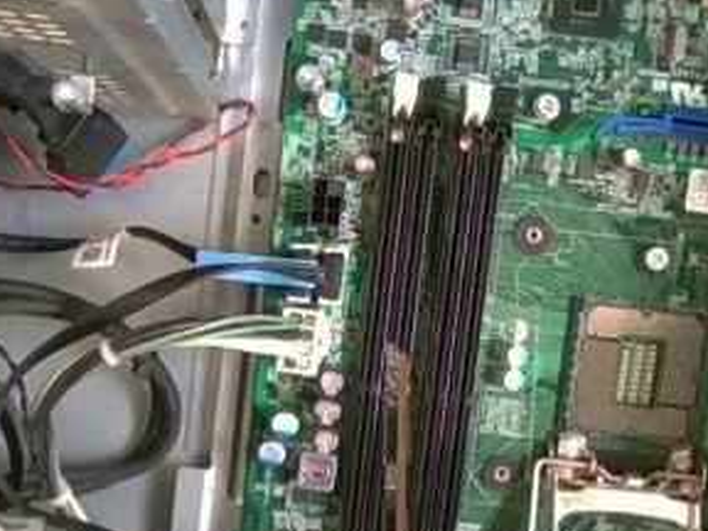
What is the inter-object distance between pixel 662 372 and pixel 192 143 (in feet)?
0.531

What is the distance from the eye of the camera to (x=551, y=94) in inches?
11.97

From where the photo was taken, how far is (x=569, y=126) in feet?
0.998

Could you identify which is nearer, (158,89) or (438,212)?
(158,89)

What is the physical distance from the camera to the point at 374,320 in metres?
0.294

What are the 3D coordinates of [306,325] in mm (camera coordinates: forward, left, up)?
(275, 14, -17)

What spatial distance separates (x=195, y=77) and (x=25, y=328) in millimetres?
97

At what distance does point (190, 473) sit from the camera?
0.981ft

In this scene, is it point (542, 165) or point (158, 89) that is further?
point (542, 165)

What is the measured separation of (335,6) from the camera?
11.84 inches

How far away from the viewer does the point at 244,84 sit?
0.308 meters

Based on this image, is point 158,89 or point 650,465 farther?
point 650,465

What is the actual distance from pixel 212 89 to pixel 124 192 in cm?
4.7

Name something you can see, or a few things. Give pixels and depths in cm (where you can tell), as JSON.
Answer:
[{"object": "ram", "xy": [401, 519]}, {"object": "green motherboard", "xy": [642, 224], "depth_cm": 30.5}]

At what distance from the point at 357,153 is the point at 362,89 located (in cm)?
1.9

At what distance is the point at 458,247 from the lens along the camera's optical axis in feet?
0.970

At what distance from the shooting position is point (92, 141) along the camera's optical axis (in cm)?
26.3

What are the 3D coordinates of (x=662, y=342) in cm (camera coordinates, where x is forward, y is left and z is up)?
(30.3, -9.5, -2.4)
